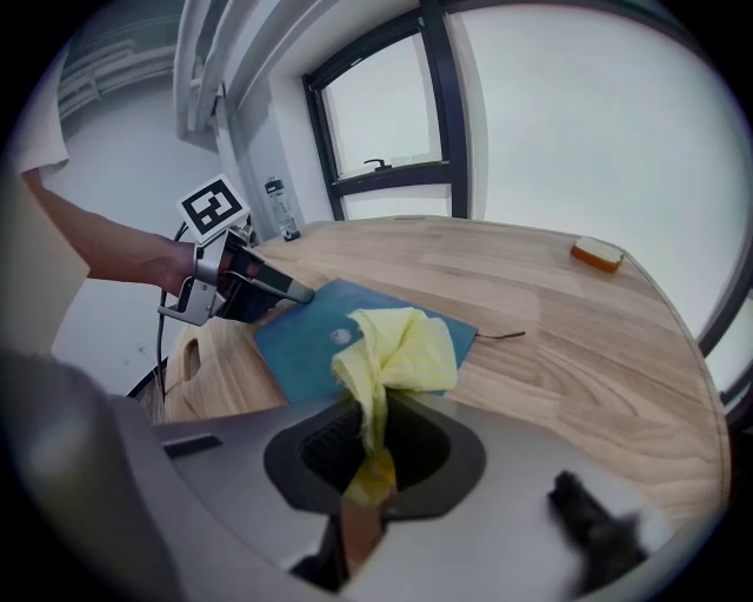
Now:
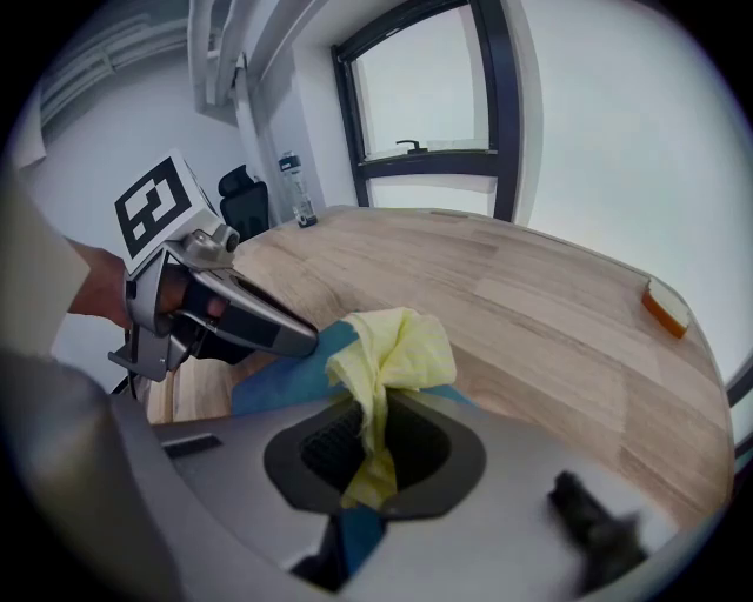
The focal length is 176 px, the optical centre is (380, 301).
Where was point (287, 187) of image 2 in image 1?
[271, 208]
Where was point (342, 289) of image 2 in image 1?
[328, 272]
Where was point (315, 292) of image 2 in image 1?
[307, 276]
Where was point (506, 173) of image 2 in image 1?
[458, 179]
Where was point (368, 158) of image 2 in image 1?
[341, 177]
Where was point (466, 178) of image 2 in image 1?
[426, 187]
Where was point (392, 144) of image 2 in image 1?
[361, 163]
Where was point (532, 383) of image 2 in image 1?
[455, 298]
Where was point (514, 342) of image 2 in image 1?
[444, 280]
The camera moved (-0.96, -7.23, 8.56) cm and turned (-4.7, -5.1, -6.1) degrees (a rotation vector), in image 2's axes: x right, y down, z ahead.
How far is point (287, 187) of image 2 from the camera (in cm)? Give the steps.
In image 1: (271, 208)
Lens distortion: too large to triangulate
Depth by eye ≈ 50.2 cm
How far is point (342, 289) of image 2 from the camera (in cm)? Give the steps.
In image 1: (328, 272)
Lens distortion: small
With the camera's turn undone = (328, 272) rotated by (4.7, 5.1, 6.1) degrees = (348, 253)
Disparity in y = 253 − 289 = -36 px
Pixels from centre = 253 − 301 = -48 px
Depth = (focal length × move down − pixels from centre × move ahead) ÷ disparity = (176 × (-7.23) − (-48) × 8.56) ÷ (-36) = (-1272.48 − (-410.88)) ÷ (-36) = -861.6 ÷ (-36) = 23.9 cm
